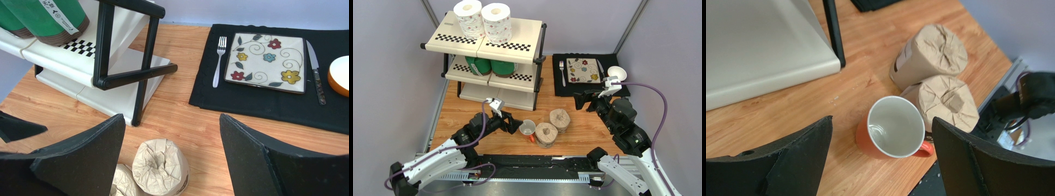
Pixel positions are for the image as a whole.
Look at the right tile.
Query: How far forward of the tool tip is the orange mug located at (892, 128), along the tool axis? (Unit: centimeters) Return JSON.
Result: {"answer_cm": 7.5}
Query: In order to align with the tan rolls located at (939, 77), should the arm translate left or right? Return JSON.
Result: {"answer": "right"}
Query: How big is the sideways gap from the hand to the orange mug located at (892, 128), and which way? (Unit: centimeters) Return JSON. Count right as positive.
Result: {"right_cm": 1.6}
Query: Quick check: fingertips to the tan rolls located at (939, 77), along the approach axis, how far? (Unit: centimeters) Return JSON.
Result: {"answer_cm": 12.2}
